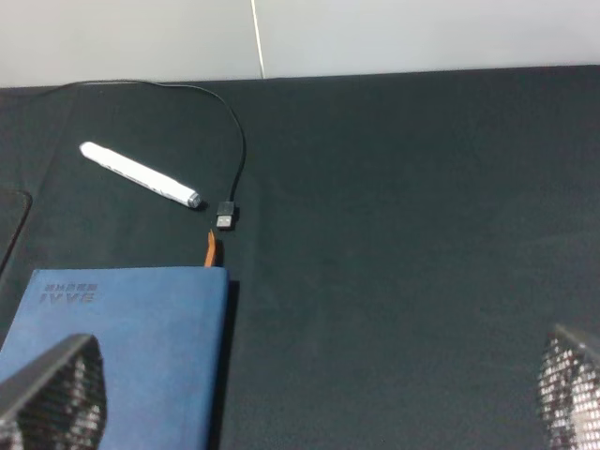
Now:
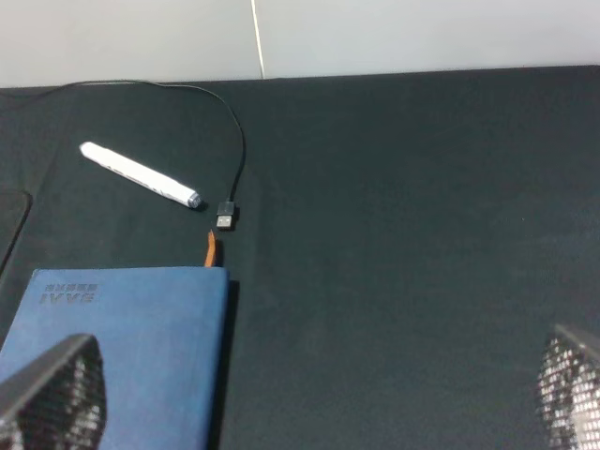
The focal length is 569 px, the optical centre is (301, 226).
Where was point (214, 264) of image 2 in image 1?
[214, 264]
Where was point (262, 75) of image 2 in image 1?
[262, 75]
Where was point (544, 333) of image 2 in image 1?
[544, 333]
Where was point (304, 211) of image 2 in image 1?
[304, 211]
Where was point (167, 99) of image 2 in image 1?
[167, 99]
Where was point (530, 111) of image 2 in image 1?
[530, 110]
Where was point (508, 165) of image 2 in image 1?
[509, 165]
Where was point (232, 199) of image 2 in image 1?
[231, 199]
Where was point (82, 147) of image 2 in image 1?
[81, 147]
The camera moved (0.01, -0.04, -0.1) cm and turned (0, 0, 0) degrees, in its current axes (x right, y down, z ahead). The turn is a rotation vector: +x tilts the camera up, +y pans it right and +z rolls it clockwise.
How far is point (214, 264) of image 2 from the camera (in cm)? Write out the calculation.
Same point in image 1: (214, 264)
Lens distortion: small
Without the rotation = (214, 264) rotated by (0, 0, 0) degrees = (214, 264)
Parallax in x = 214 - 214 = 0 px, too small to triangulate
Depth ≈ 46.9 cm
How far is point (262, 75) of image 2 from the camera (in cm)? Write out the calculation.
Same point in image 1: (262, 75)
Lens distortion: small
Without the rotation = (262, 75) rotated by (0, 0, 0) degrees = (262, 75)
Parallax in x = 262 - 262 = 0 px, too small to triangulate
Depth ≈ 66.5 cm
